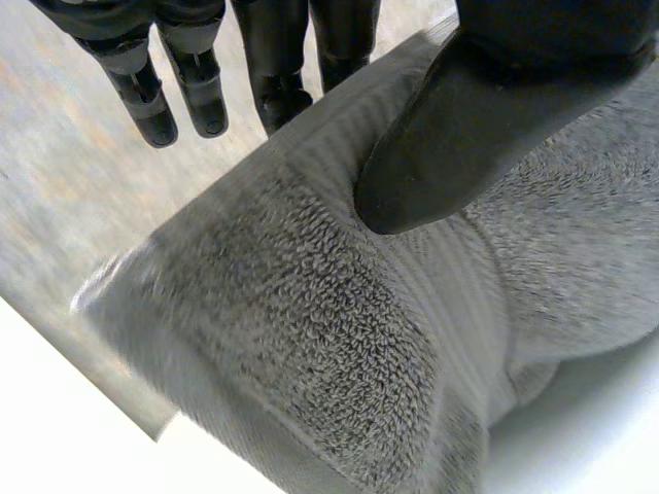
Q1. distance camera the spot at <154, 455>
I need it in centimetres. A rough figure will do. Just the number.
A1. 63

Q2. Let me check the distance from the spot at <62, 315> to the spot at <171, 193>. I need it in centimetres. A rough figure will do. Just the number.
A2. 26

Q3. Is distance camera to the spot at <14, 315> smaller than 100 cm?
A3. yes

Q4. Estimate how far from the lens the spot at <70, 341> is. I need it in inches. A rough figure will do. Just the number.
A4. 26

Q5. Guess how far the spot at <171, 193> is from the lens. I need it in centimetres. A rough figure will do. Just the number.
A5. 68

